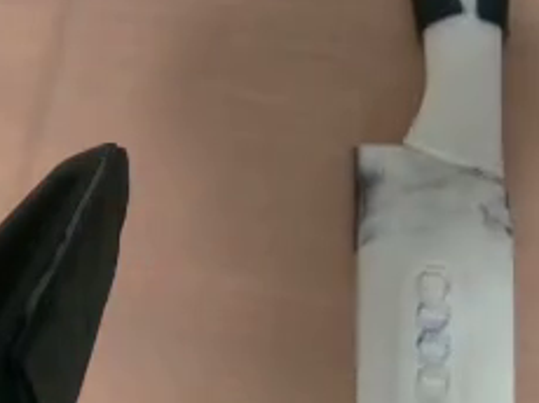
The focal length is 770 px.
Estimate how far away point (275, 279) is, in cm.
23.5
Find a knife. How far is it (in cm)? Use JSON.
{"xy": [434, 310], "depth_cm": 22.2}
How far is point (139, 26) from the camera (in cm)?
25.4
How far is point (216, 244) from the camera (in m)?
0.24
